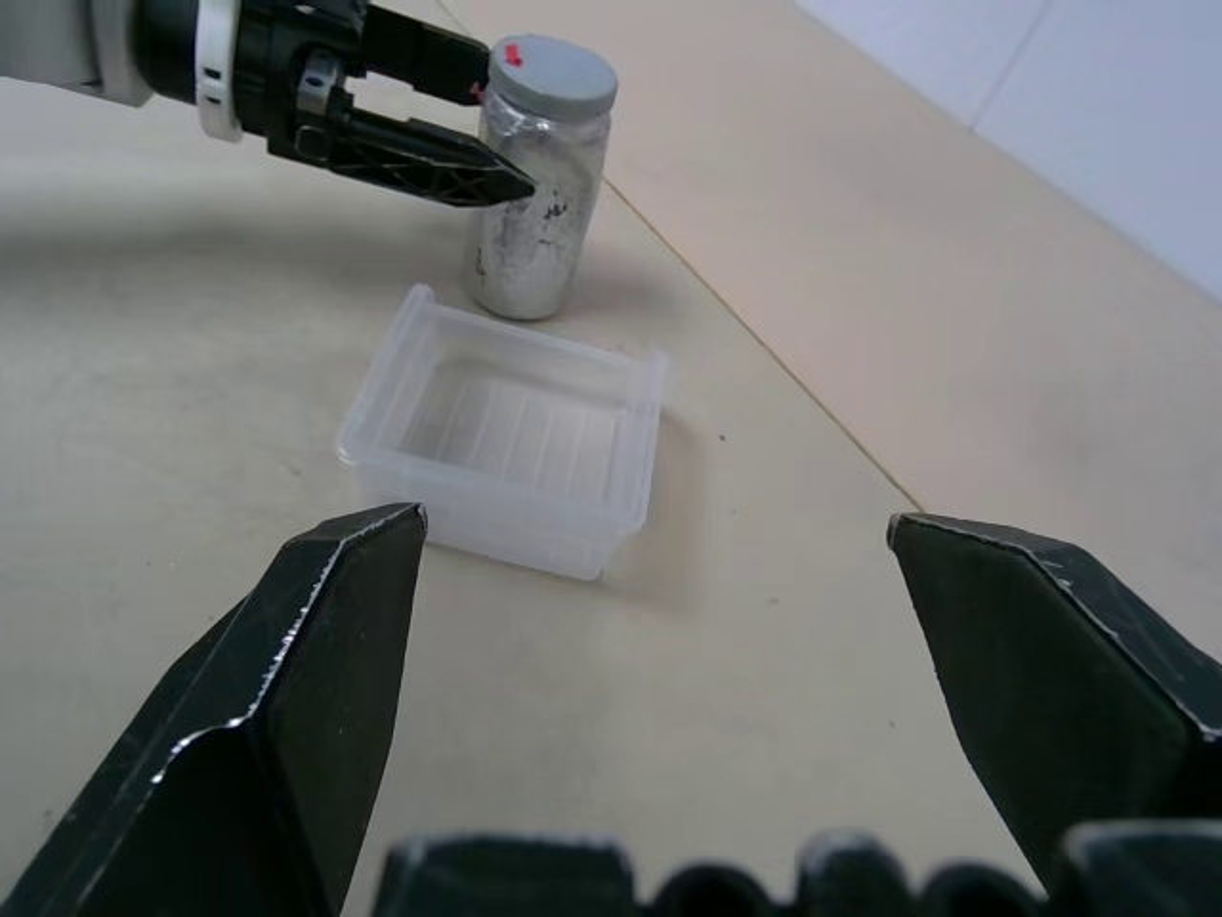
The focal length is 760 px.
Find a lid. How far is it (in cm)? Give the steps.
Location: (548, 77)
Endpoints: (492, 58), (613, 98)
Size in the image = sqrt((613 - 492)**2 + (98 - 58)**2) = 127 px
Physical size ~ 4.8 cm
Depth = focal length * physical size / size in the image = 760 * 4.8 / 127 = 28.7 cm
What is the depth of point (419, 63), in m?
0.33
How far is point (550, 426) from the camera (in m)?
0.32
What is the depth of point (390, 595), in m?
0.09
